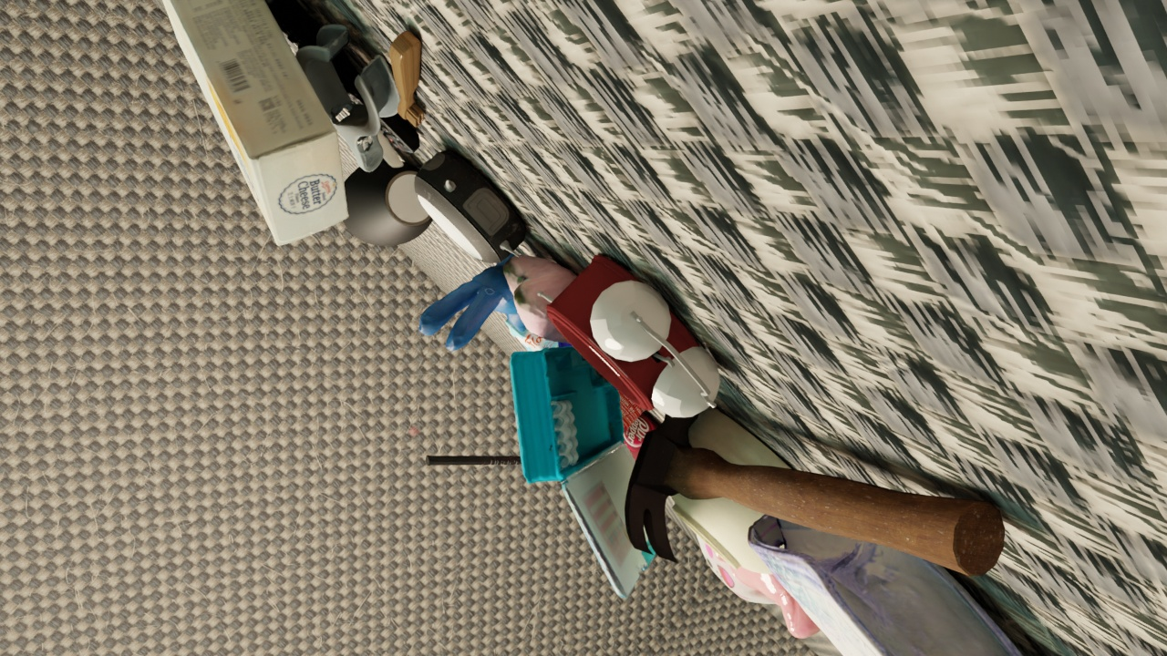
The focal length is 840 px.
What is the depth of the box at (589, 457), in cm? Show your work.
Edges: (573, 348), (622, 598)
Physical size across the line of sight ≈ 20.3 cm
Size in the image = sqrt((622 - 573)^2 + (598 - 348)^2) = 255 px
Depth = focal length * physical size / size in the image = 840 * 20.3 / 255 = 66.9 cm
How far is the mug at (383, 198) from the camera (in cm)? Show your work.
Edges: (385, 137), (385, 246)
Physical size across the line of sight ≈ 10.6 cm
Size in the image = 246 - 137 = 109 px
Depth = focal length * physical size / size in the image = 840 * 10.6 / 109 = 81.7 cm
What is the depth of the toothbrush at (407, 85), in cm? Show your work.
Edges: (408, 29), (410, 124)
Physical size across the line of sight ≈ 5.7 cm
Size in the image = sqrt((410 - 408)^2 + (124 - 29)^2) = 95 px
Depth = focal length * physical size / size in the image = 840 * 5.7 / 95 = 50.4 cm
